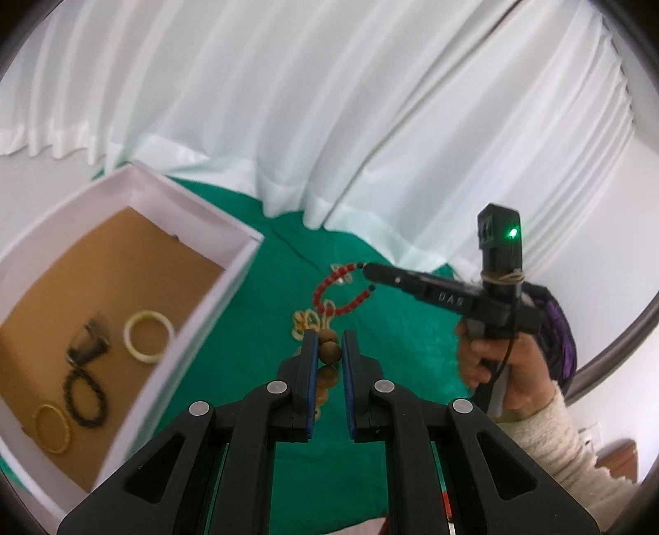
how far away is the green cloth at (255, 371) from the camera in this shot around 350 mm
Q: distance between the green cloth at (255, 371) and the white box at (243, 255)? around 172 mm
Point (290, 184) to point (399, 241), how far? around 369 mm
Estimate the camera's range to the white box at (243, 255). around 355 mm
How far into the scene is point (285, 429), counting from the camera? around 63 mm
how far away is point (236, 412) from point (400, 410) around 49 mm
